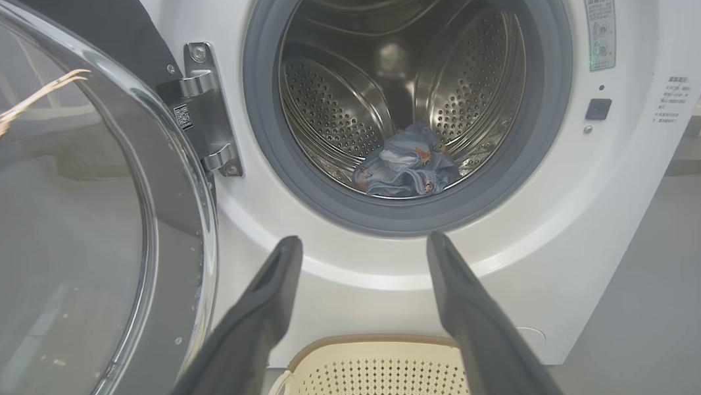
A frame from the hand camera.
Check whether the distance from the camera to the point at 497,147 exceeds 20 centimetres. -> Yes.
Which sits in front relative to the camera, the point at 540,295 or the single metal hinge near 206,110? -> The single metal hinge near 206,110.
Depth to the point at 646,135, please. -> 31.0 centimetres.
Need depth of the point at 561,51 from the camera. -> 29.4 centimetres.
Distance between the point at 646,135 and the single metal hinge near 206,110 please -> 45.8 centimetres.
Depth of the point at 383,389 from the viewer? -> 52.1 centimetres.
